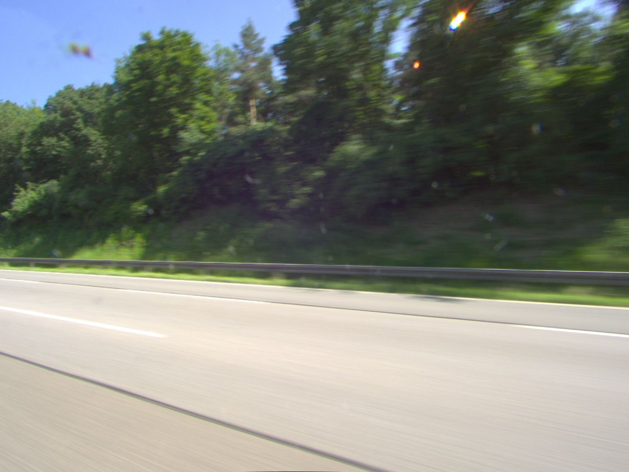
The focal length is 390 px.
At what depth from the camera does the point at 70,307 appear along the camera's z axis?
9150 millimetres

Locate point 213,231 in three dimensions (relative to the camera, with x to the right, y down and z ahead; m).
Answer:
(-6.41, -0.27, 24.12)

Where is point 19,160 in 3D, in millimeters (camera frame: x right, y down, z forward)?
(-32368, -8013, 40583)

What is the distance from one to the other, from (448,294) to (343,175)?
11.2m

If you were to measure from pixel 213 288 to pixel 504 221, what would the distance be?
1225 cm

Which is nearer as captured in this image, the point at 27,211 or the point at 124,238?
the point at 124,238

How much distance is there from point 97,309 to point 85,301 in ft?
5.01

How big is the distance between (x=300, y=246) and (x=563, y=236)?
1115cm

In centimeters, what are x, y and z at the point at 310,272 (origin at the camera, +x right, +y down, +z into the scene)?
(-17, 131, 1445)

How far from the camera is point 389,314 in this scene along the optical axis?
8.45 meters

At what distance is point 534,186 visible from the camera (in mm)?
17449

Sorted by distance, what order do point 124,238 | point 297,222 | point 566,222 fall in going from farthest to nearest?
point 124,238
point 297,222
point 566,222

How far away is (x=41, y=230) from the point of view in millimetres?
34890

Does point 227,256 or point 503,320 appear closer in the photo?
point 503,320

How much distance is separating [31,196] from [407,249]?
36699 mm

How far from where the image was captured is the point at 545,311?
907 cm

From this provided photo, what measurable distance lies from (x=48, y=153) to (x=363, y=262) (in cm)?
3875

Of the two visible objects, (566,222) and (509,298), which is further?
(566,222)

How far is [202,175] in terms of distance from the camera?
2703cm

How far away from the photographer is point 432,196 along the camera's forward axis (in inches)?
754

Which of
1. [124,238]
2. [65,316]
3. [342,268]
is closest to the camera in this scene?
[65,316]

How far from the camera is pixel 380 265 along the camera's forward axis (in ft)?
53.3

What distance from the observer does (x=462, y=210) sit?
1845cm
